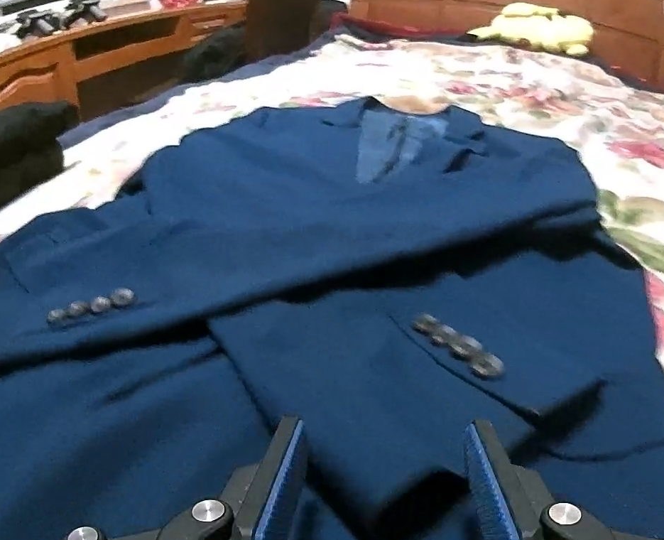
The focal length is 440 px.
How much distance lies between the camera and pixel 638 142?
1.866 feet

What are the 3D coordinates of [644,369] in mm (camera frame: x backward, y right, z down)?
(-172, 154, 47)

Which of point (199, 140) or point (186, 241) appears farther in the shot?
point (199, 140)

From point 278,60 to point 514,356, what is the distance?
1.31m

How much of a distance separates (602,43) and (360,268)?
1.82m

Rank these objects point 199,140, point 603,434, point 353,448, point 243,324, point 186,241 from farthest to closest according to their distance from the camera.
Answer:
point 199,140 → point 186,241 → point 243,324 → point 603,434 → point 353,448

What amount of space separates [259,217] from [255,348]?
0.16 m

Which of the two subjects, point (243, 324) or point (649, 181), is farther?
point (649, 181)

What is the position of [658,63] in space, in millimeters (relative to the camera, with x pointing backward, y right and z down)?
(-1294, 1308, -921)

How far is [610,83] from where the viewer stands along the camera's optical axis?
45.17 inches

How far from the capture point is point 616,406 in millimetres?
157

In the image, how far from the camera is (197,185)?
362 mm

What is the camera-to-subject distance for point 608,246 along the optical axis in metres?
0.27

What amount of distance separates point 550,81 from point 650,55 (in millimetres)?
796

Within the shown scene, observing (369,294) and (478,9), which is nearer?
(369,294)

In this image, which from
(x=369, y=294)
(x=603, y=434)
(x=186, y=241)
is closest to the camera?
(x=603, y=434)

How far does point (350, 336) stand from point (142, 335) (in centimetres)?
10.2

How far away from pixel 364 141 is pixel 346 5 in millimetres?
1790

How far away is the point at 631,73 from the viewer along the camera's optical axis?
1.35m

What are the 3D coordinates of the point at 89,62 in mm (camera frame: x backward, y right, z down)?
(-1178, -821, -706)

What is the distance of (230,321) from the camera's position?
7.83 inches

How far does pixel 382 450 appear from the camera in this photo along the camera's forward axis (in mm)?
124

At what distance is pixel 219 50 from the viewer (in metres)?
1.31
